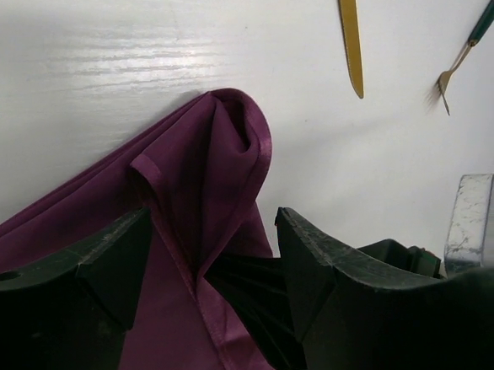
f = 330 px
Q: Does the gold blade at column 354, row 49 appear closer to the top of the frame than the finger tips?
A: Yes.
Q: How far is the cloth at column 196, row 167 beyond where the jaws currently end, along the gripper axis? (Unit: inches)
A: 1.8 in along the approach axis.
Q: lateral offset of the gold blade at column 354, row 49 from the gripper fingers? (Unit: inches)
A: For the gold blade at column 354, row 49: 4.3 in right.
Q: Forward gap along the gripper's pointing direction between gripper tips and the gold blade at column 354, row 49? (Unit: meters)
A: 0.166 m from the fingertips.
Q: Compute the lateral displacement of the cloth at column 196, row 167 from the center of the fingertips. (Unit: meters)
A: 0.011 m left or so.
